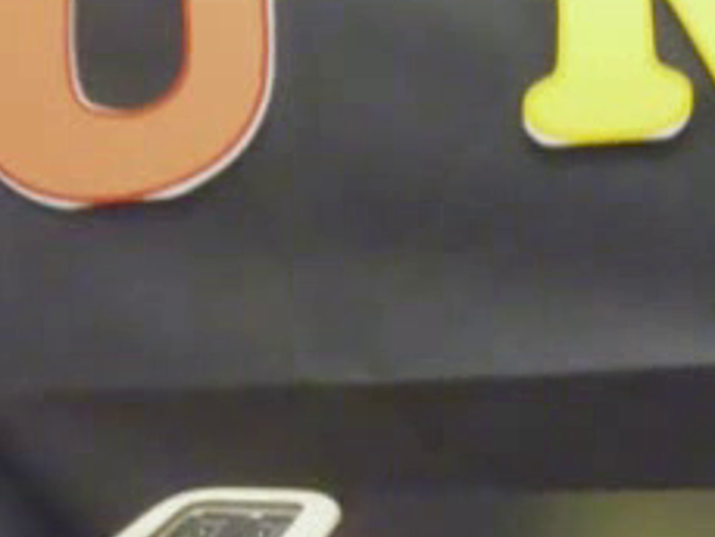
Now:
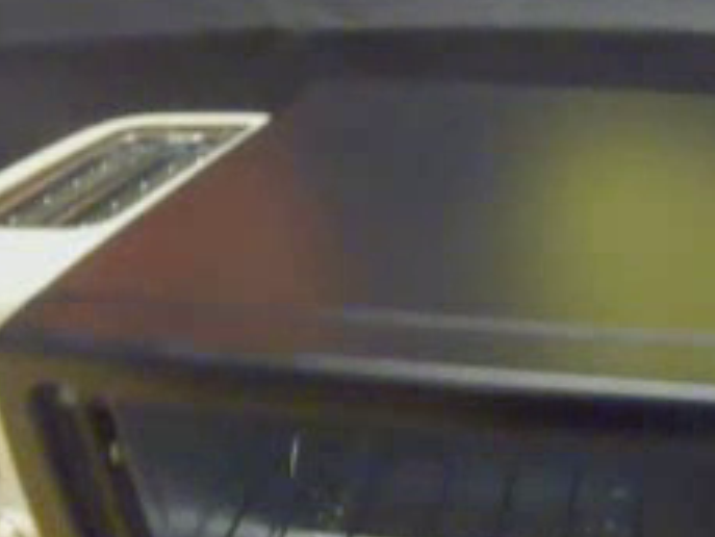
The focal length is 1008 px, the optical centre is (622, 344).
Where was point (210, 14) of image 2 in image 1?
[252, 369]
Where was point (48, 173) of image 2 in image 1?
out of view
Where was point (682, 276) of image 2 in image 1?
out of view
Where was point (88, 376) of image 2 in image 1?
out of view
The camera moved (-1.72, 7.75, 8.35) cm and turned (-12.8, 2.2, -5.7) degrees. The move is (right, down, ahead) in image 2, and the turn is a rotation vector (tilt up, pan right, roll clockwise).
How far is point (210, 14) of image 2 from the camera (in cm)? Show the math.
In image 1: (252, 369)
Lens distortion: too large to triangulate
Depth ~ 57.0 cm
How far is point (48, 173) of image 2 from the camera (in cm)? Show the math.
In image 1: out of view, so can't triangulate
Depth ~ 37.1 cm
